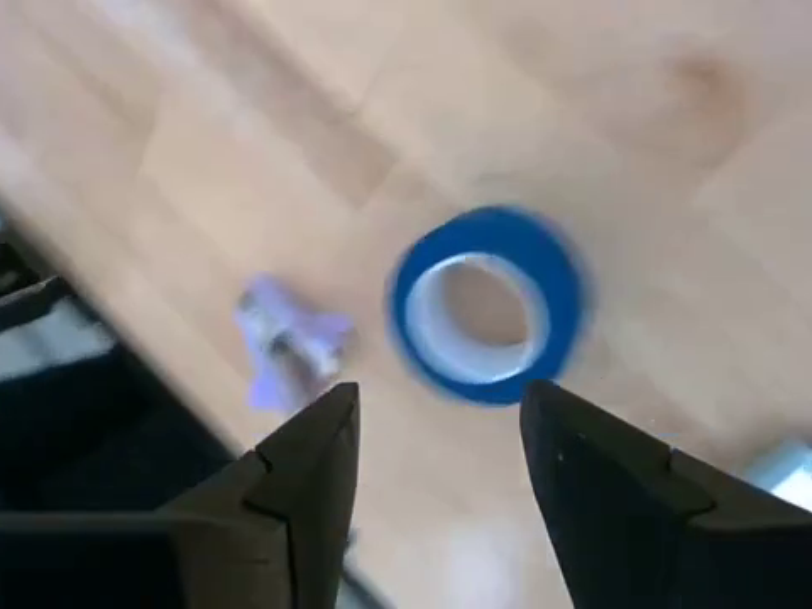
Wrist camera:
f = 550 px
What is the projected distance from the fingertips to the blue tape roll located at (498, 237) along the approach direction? Roughly 6.5 cm.
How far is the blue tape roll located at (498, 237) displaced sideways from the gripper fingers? 2.3 cm to the right, approximately.
